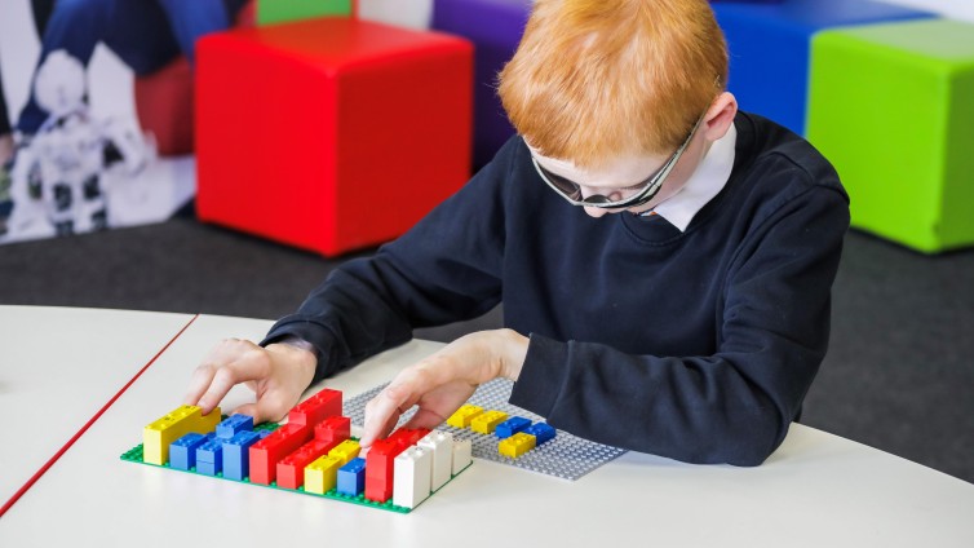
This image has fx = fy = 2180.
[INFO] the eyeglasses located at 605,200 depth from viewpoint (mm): 1643
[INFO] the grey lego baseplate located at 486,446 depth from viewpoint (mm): 1629
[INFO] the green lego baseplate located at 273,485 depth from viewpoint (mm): 1546
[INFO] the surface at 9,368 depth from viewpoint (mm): 1757
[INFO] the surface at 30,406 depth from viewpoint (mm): 1683
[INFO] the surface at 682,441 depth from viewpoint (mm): 1607
